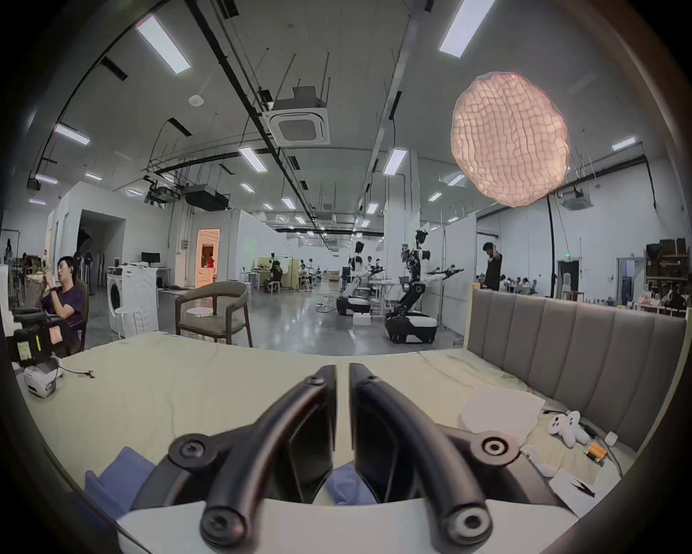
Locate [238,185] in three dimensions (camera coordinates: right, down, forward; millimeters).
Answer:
(-4256, -3614, 6845)

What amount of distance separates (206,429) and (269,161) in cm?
716.3

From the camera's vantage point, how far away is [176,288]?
551.9cm

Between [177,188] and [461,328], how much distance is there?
28.640ft

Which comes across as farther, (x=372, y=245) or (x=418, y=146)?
(x=372, y=245)

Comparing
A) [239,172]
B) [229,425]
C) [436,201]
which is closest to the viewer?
[229,425]

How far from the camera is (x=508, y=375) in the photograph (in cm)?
62.9

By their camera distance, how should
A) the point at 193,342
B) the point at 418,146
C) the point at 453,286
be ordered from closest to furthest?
1. the point at 193,342
2. the point at 453,286
3. the point at 418,146

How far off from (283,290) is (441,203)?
23.851 ft

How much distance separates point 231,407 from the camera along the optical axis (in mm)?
471

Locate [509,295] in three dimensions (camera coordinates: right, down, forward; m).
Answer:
(0.736, 0.079, 0.736)

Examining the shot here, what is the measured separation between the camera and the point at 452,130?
1.035 m

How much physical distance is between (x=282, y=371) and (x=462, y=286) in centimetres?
276.4

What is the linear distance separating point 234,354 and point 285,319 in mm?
2954

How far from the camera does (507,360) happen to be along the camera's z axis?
675 millimetres

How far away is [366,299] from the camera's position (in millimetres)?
4201

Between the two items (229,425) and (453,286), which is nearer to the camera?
(229,425)

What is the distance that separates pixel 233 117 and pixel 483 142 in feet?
19.456

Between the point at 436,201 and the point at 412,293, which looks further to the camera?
the point at 436,201

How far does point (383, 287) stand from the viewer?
4147 mm

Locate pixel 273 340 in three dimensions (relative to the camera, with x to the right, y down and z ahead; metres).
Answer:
(-0.971, 0.832, 2.520)

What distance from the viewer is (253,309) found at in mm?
4374

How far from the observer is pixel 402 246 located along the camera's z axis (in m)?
5.973
